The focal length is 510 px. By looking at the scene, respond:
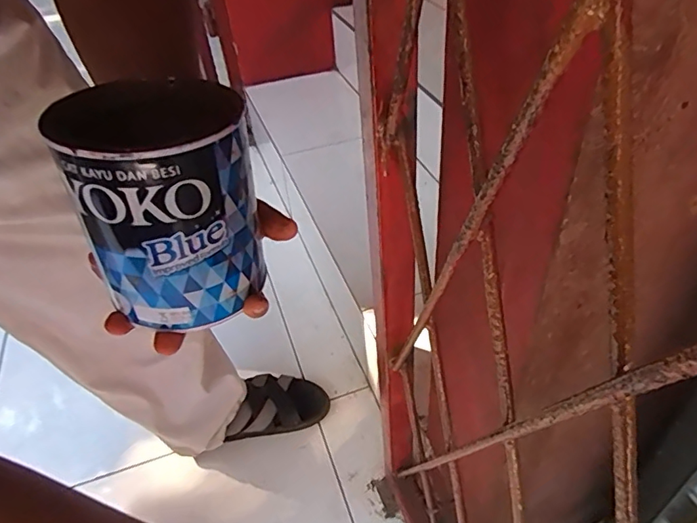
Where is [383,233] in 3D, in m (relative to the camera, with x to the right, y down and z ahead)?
(0.031, -0.023, 0.446)

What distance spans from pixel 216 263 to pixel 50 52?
14.47 inches

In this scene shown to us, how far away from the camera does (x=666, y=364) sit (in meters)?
0.16

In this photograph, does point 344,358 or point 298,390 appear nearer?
point 298,390

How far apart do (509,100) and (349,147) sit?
3.704 ft

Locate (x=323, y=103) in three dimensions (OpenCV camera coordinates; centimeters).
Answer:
(-7.9, -51.0, 169.3)

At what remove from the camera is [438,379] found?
17.67 inches

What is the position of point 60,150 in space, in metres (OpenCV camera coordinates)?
(-0.138, -0.052, 0.253)

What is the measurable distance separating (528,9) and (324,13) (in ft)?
5.00

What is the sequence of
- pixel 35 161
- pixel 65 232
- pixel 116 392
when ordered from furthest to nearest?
pixel 116 392 → pixel 65 232 → pixel 35 161

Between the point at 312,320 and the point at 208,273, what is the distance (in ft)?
2.71

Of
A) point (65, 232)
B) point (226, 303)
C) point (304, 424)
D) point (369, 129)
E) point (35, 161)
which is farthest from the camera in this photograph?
point (304, 424)

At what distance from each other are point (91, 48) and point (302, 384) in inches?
26.66

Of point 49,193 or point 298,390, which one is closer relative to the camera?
point 49,193

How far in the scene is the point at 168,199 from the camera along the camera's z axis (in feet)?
0.88

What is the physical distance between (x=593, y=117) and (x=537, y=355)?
0.18 metres

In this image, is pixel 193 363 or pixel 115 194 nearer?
pixel 115 194

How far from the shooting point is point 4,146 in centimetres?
49.8

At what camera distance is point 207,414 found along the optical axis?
0.81 m

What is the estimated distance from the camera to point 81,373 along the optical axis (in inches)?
27.89

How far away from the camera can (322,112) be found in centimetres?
168.2

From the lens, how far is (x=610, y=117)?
0.565 ft

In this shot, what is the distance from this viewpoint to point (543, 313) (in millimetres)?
330
